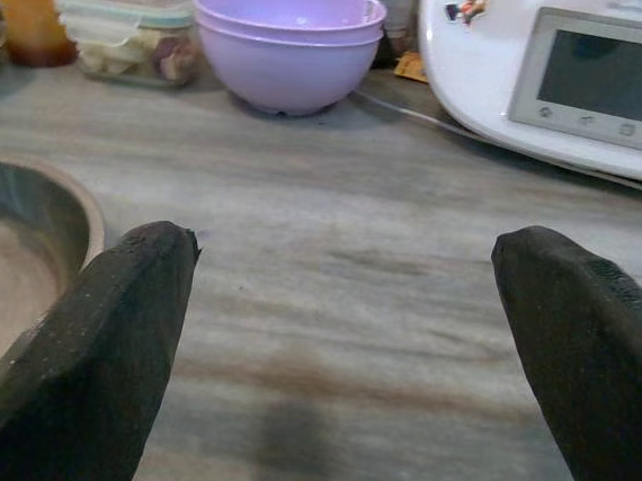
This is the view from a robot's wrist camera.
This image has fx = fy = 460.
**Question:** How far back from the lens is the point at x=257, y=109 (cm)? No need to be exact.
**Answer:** About 30 centimeters.

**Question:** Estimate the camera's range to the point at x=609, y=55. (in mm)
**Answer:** About 267 millimeters.

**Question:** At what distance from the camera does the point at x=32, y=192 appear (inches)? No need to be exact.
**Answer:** About 7 inches.

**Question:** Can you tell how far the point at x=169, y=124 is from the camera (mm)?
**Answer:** About 280 millimeters.

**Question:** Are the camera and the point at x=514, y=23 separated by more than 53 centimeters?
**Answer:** No.

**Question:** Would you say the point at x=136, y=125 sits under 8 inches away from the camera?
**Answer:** No.

